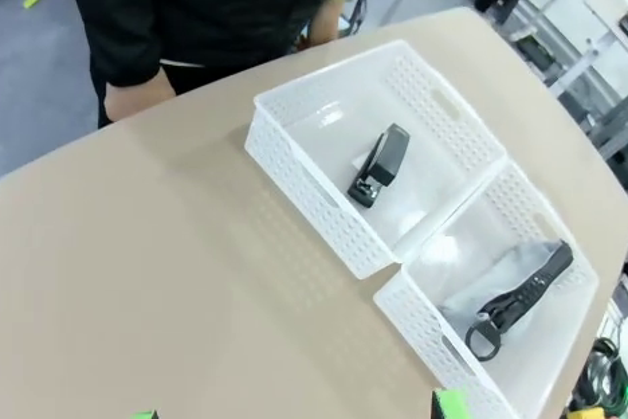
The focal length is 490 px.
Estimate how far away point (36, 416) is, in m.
0.354
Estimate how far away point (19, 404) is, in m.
0.353
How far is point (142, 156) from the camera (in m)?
0.477
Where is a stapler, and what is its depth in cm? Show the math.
Pixel: (381, 165)
Edges: (366, 157), (396, 175)
Size in the image = √((396 - 366)² + (175 - 157)²) = 35 px
Actual size ≈ 3.9 cm
Depth = focal length × actual size / size in the image = 490 × 3.9 / 35 = 54.6 cm
